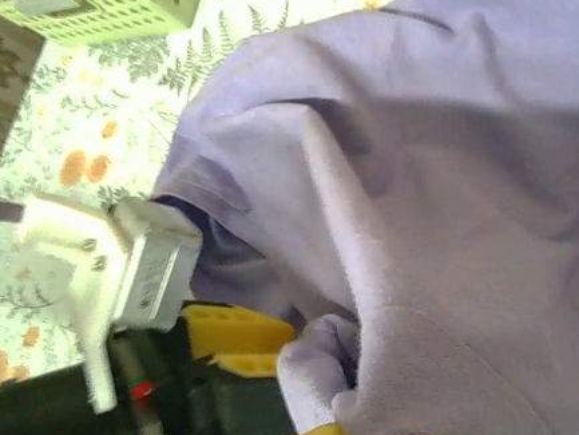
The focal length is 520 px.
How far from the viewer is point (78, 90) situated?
0.568 metres

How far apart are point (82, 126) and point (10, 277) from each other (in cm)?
16.4

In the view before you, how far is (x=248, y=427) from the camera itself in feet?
0.685

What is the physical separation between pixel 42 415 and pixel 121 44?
0.428 meters

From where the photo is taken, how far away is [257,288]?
13.56 inches

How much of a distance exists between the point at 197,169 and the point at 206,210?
2.9cm

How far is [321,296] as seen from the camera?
309mm

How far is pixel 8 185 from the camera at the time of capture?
59.0cm

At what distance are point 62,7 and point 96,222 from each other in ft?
1.174

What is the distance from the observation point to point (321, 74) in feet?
1.047

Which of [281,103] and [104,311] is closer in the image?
[104,311]

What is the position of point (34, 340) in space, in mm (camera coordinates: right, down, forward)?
(-228, 111, 486)

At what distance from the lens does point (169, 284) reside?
0.196 m

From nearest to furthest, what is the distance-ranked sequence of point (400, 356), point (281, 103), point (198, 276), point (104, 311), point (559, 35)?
point (400, 356) < point (104, 311) < point (559, 35) < point (281, 103) < point (198, 276)

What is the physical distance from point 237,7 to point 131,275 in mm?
339

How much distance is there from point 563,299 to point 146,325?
17.5 centimetres

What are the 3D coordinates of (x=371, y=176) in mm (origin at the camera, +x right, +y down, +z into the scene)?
(47, -24, 299)

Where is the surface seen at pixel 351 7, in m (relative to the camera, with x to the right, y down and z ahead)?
(0.046, -0.154, 0.389)

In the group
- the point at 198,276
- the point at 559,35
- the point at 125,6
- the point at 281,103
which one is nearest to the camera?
the point at 559,35

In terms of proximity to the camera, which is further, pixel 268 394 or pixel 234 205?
pixel 234 205

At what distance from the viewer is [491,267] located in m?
0.233

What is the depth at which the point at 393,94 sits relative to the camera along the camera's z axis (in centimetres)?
30.6

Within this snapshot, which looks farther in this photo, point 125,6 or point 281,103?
point 125,6
